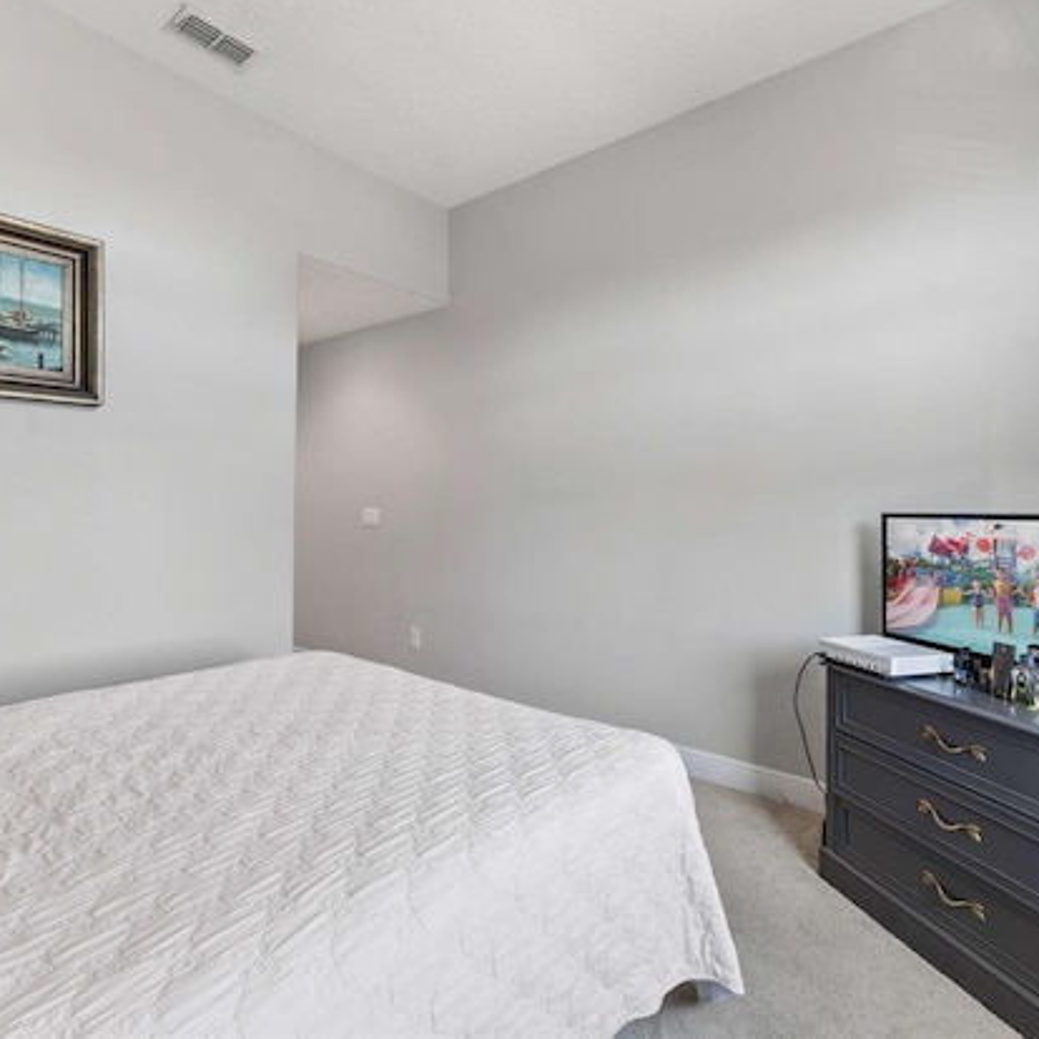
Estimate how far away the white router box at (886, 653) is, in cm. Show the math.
Edge pixels: (819, 640), (951, 672)
Real size: about 39.9 cm
Size in pixels = sqrt((951 - 819)^2 + (672 - 640)^2) = 136 px
Focal length: about 660 px
Distance from the camera = focal length * real size / size in pixels = 660 * 39.9 / 136 = 193.6 cm
